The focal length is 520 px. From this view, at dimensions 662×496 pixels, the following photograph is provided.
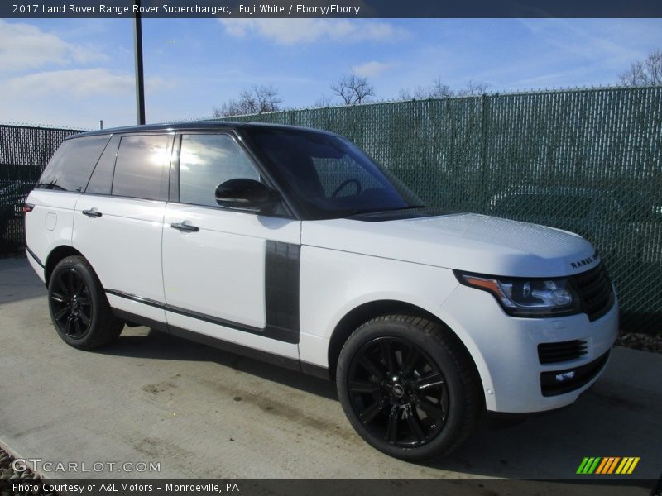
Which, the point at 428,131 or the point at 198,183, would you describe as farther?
the point at 428,131

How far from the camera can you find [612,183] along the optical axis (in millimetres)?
5559

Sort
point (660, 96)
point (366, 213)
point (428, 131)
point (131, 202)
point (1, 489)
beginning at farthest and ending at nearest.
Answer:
1. point (428, 131)
2. point (660, 96)
3. point (131, 202)
4. point (366, 213)
5. point (1, 489)

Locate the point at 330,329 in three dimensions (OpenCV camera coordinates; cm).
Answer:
(0, 48, 304)

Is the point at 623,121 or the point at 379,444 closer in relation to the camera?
the point at 379,444

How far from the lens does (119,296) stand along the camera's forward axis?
420 centimetres

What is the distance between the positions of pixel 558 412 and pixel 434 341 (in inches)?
29.7

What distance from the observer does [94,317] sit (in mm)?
4383

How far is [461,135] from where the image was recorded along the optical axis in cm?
665

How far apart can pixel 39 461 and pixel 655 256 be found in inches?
224

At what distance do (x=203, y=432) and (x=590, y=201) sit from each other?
4.73 m

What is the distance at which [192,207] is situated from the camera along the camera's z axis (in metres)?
3.69

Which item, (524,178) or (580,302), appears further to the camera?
(524,178)

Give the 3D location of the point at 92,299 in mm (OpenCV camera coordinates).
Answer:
(-2024, 438, 4379)

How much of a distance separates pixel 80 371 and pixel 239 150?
2.26 m

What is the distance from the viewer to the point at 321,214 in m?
3.24

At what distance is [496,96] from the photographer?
20.7 feet

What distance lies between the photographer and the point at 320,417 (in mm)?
3449

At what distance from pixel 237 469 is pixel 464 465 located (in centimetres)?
126

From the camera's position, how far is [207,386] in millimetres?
3902

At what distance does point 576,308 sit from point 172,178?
113 inches

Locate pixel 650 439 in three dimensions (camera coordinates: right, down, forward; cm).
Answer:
(206, 123, 333)

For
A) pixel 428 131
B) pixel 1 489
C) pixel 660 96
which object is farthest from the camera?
pixel 428 131
